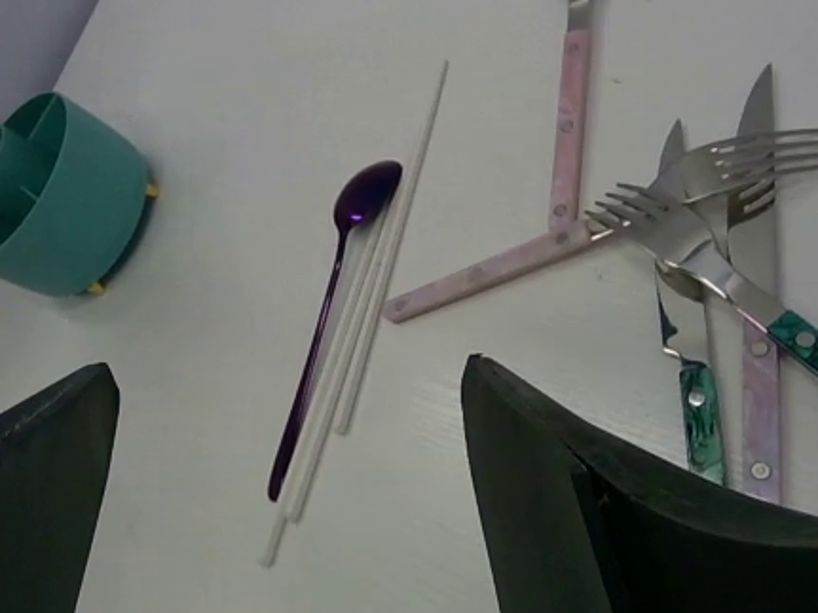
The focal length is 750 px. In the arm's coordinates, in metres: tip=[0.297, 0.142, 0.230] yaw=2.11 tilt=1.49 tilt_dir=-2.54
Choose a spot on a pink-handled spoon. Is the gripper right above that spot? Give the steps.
Pink-handled spoon: at (572, 67)
Spot straight below the gripper: (630, 568)
Gap right in the picture ≈ 0.035 m (measured in the arm's xy plane; from this camera angle, the point appears left of the landing spot)
Gap up in the picture ≈ 0.236 m
Picture right, in the arm's axes = (cos(yaw), sin(yaw)) = (cos(2.11), sin(2.11)) = (-0.513, 0.858)
Picture up, in the arm's axes = (-sin(yaw), cos(yaw)) = (-0.858, -0.513)
Move = gap right * picture right + gap up * picture up = 0.035 * (-0.513, 0.858) + 0.236 * (-0.858, -0.513) = (-0.220, -0.091) m
Target = tip + move = (0.297, 0.142) + (-0.220, -0.091) = (0.077, 0.051) m
Distance to move = sqrt((-0.220)^2 + (-0.091)^2) = 0.238 m
Lined up (within 0.02 m)? 0.238 >= 0.02, so no
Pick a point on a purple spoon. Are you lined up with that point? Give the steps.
Purple spoon: at (363, 196)
Spot straight below the gripper: (630, 568)
Gap right in the picture ≈ -0.094 m
Gap up in the picture ≈ 0.217 m
Picture right, in the arm's axes = (cos(yaw), sin(yaw)) = (cos(2.11), sin(2.11)) = (-0.513, 0.858)
Picture up, in the arm's axes = (-sin(yaw), cos(yaw)) = (-0.858, -0.513)
Move = gap right * picture right + gap up * picture up = -0.094 * (-0.513, 0.858) + 0.217 * (-0.858, -0.513) = (-0.138, -0.192) m
Target = tip + move = (0.297, 0.142) + (-0.138, -0.192) = (0.159, -0.050) m
Distance to move = sqrt((-0.138)^2 + (-0.192)^2) = 0.236 m
Lined up (within 0.02 m)? 0.236 >= 0.02, so no
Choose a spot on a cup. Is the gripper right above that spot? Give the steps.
Cup: at (55, 194)
Spot straight below the gripper: (630, 568)
Gap right in the picture ≈ -0.296 m
Gap up in the picture ≈ 0.274 m
Picture right, in the arm's axes = (cos(yaw), sin(yaw)) = (cos(2.11), sin(2.11)) = (-0.513, 0.858)
Picture up, in the arm's axes = (-sin(yaw), cos(yaw)) = (-0.858, -0.513)
Move = gap right * picture right + gap up * picture up = -0.296 * (-0.513, 0.858) + 0.274 * (-0.858, -0.513) = (-0.083, -0.395) m
Target = tip + move = (0.297, 0.142) + (-0.083, -0.395) = (0.214, -0.253) m
Distance to move = sqrt((-0.083)^2 + (-0.395)^2) = 0.404 m
Lined up (within 0.02 m)? 0.404 >= 0.02, so no
